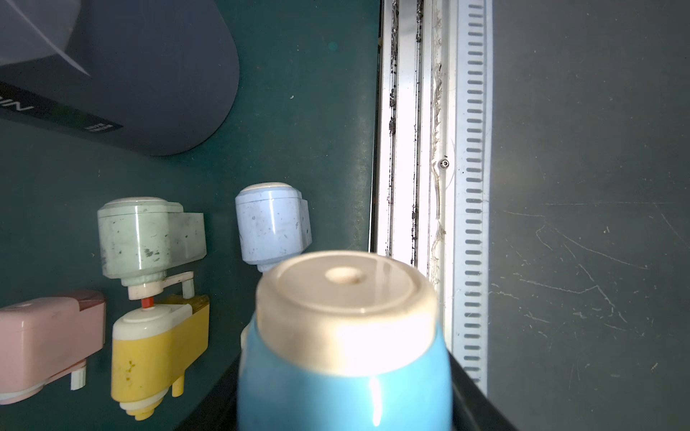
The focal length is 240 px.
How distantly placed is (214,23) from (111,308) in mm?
320

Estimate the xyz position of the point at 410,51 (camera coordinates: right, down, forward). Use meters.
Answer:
(0.085, -0.179, 0.293)

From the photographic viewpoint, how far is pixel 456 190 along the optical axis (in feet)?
0.92

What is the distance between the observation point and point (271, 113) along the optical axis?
0.29m

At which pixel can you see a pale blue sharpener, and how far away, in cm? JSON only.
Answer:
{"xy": [272, 223], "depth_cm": 20.1}

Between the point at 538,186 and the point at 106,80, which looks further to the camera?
the point at 538,186

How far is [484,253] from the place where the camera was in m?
0.28

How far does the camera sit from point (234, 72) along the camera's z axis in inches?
10.92

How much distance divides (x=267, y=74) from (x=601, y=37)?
1.307 ft

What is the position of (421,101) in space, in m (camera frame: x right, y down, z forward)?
(0.095, -0.120, 0.289)

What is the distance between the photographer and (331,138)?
0.29m

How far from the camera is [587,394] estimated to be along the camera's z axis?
0.867ft

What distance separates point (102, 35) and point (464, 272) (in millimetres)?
349

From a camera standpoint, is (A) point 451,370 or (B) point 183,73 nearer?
(A) point 451,370

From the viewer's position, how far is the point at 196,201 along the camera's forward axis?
29.1 cm

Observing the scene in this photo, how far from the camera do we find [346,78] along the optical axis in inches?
11.55

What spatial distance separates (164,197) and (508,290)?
41.5cm

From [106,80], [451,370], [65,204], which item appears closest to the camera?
[451,370]
